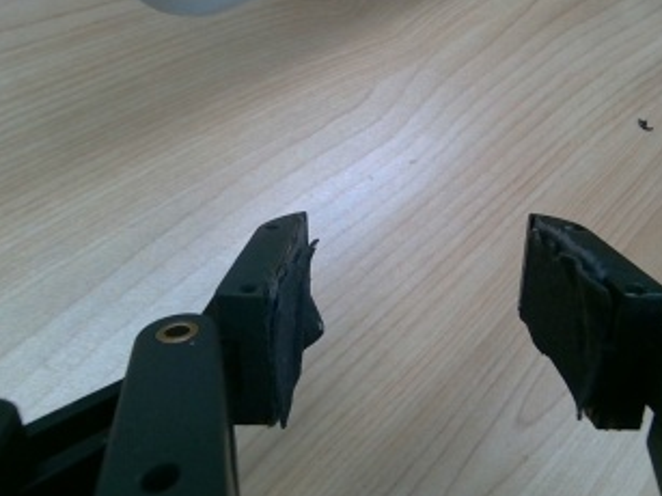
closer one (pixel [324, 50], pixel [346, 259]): pixel [346, 259]
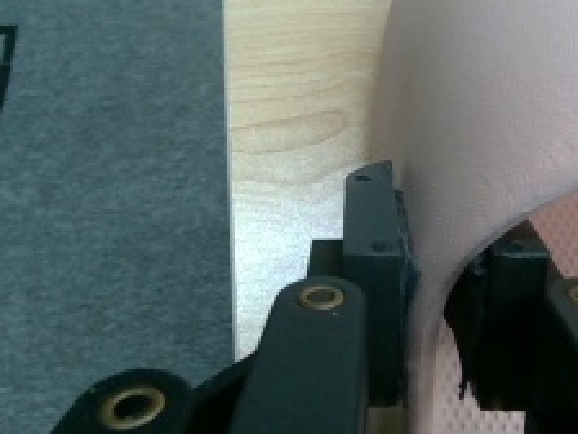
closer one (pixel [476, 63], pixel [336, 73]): pixel [476, 63]
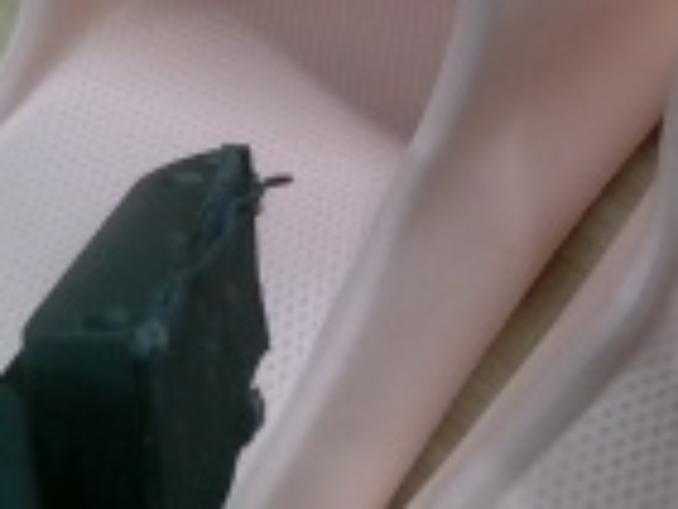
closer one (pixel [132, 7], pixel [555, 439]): pixel [555, 439]
